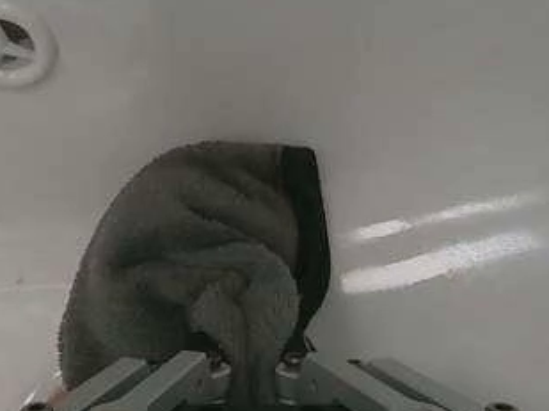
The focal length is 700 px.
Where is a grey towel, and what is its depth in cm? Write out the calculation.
Pixel: (208, 249)
Endpoints: (82, 260), (328, 279)
Size in pixels = sqrt((328 - 82)**2 + (279 - 260)**2) = 247 px
True size ~ 7.4 cm
Distance = focal length * true size / size in pixels = 700 * 7.4 / 247 = 21.0 cm
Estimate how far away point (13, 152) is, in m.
0.21
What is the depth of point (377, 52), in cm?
18.1
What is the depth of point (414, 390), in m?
0.14
